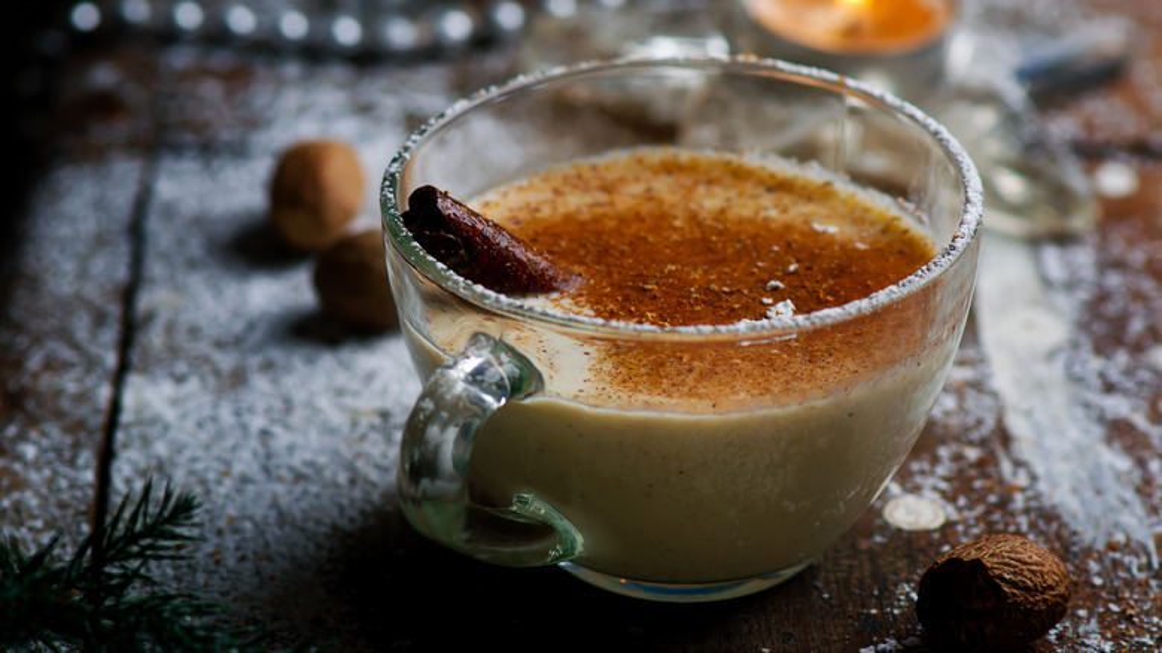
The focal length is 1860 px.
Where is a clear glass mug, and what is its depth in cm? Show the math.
Location: (686, 394)
Opposite edges: (404, 506), (972, 166)
Span in the image = sqrt((972 - 404)^2 + (506 - 166)^2) = 662 px
True span: about 10.5 cm
Distance from the camera = focal length * true span / span in the image = 1860 * 10.5 / 662 = 29.5 cm
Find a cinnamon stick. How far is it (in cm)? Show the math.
Location: (481, 246)
Opposite edges: (408, 207), (566, 289)
Span in the image = sqrt((566 - 408)^2 + (289 - 207)^2) = 178 px
True span: about 2.9 cm
Distance from the camera = focal length * true span / span in the image = 1860 * 2.9 / 178 = 30.3 cm
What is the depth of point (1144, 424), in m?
0.363
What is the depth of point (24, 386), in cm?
37.5
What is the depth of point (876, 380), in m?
0.287
